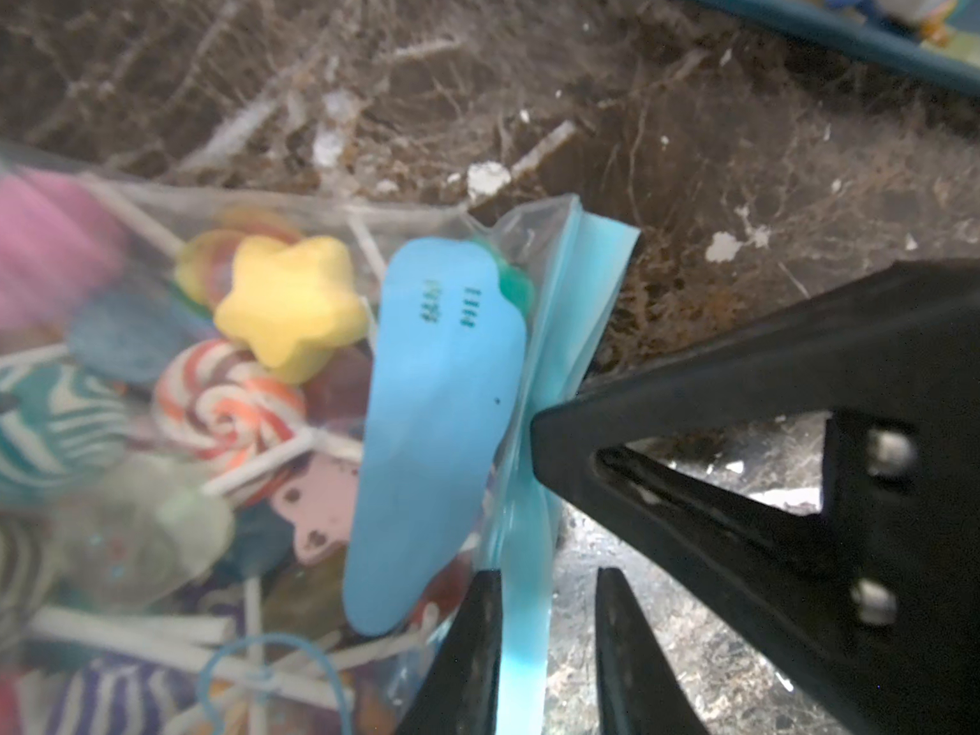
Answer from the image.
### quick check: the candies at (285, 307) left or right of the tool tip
left

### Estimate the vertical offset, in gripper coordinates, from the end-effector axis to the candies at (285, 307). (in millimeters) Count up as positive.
60

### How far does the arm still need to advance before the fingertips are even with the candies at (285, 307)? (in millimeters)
10

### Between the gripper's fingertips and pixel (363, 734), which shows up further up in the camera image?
the gripper's fingertips

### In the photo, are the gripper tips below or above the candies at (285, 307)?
below

